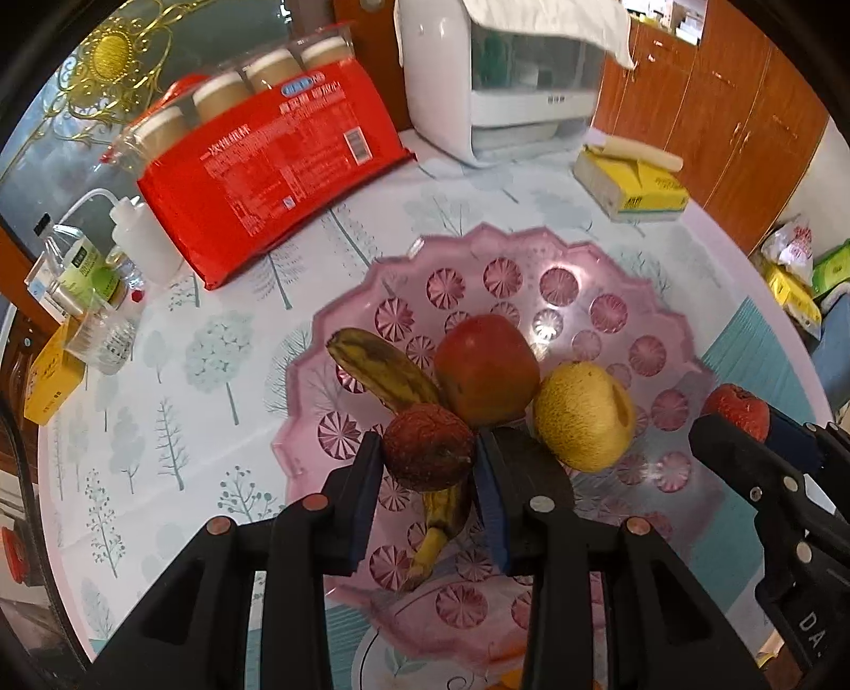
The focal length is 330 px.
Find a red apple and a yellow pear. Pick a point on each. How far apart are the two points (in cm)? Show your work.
Red apple: pixel (486, 369), depth: about 18.0 cm
Yellow pear: pixel (584, 416), depth: about 15.4 cm
Gap in the image plane: about 5.5 cm
Depth gap = 18.0 - 15.4 = 2.6 cm
Straight-line distance = sqrt(gap in the image plane^2 + depth gap^2) = sqrt(5.5^2 + 2.6^2) = 6.1 cm
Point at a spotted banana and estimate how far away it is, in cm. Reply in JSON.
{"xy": [382, 369], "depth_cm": 17.9}
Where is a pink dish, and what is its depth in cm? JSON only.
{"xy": [685, 339], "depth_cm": 17.3}
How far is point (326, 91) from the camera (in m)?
0.24
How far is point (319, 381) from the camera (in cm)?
18.4
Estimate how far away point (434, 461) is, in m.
0.11
